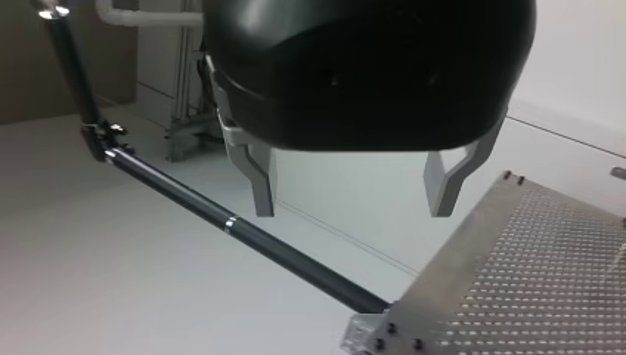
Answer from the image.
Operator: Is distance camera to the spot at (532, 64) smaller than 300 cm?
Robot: Yes
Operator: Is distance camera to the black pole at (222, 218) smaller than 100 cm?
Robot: Yes
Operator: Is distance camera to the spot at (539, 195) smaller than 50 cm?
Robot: No
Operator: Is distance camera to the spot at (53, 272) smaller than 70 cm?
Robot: No
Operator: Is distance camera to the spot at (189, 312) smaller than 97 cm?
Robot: No
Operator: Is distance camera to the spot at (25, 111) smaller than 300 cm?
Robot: Yes
